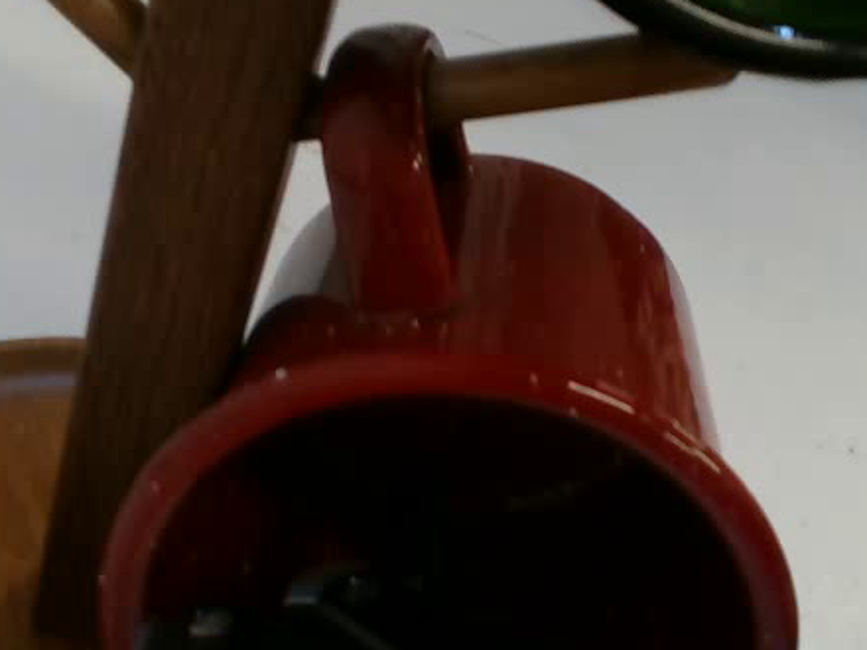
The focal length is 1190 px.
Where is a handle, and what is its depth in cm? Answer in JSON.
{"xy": [395, 172], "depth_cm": 16.4}
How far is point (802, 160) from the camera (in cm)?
59.6
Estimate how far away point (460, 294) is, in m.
0.173
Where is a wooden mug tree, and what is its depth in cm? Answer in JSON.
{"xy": [219, 54], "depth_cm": 16.3}
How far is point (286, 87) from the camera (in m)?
0.166
